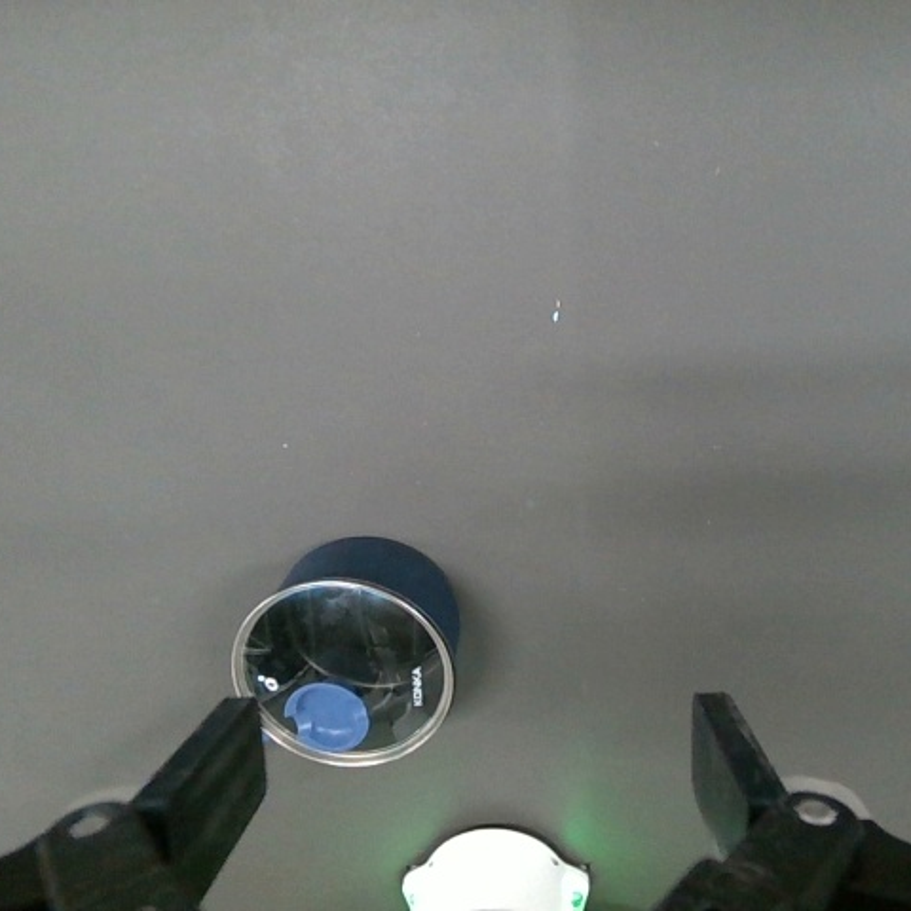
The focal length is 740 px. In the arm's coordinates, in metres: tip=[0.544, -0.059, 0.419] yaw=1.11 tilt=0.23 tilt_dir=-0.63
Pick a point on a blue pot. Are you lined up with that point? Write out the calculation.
Blue pot: pixel (361, 636)
Where the gripper would land: (533, 371)
Gap right in the picture ≈ -0.131 m
Gap up in the picture ≈ -0.184 m
Picture right, in the arm's axes = (cos(yaw), sin(yaw)) = (cos(1.11), sin(1.11)) = (0.445, 0.896)
Picture up, in the arm's axes = (-sin(yaw), cos(yaw)) = (-0.896, 0.445)
Move = gap right × picture right + gap up × picture up = -0.131 × (0.445, 0.896) + (-0.184) × (-0.896, 0.445) = (0.107, -0.199) m
New position = tip + move = (0.544, -0.059) + (0.107, -0.199) = (0.651, -0.258) m
Distance to move = √(0.107² + (-0.199)²) = 0.226 m
Lined up (within 0.02 m)? 0.226 ≥ 0.02, so no
